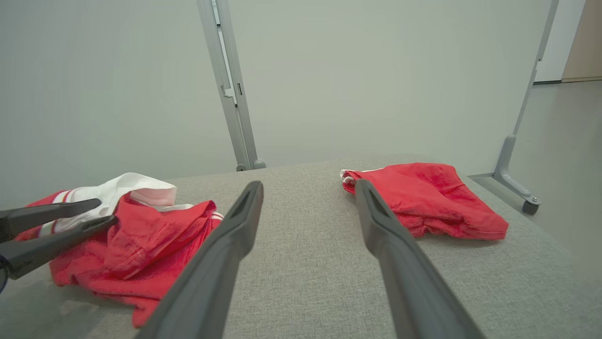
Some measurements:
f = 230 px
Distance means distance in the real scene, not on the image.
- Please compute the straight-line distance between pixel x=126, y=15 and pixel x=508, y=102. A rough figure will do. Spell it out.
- one hundred fifteen centimetres
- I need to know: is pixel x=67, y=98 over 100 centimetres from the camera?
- no
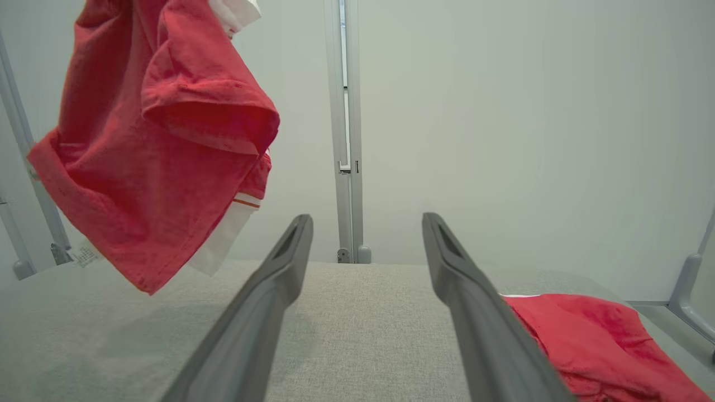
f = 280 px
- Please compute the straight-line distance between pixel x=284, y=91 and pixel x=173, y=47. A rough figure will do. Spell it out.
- fifty-three centimetres
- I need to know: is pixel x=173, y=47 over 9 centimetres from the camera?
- yes
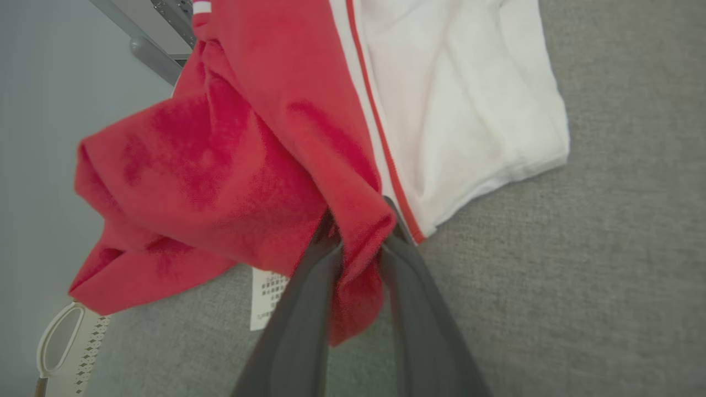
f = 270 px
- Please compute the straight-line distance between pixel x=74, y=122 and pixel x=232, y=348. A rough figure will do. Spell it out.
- forty-four centimetres
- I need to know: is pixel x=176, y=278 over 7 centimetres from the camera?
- yes
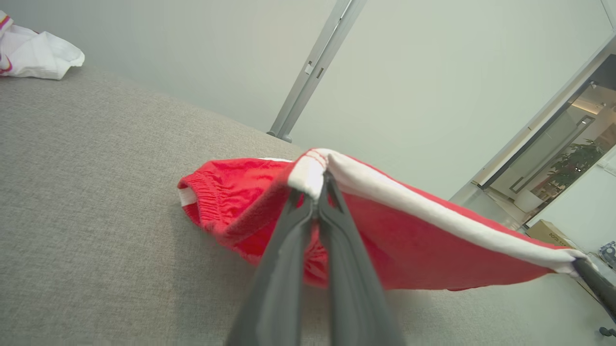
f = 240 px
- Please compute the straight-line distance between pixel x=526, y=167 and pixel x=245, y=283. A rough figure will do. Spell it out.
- five hundred six centimetres
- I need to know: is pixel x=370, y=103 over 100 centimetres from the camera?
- no
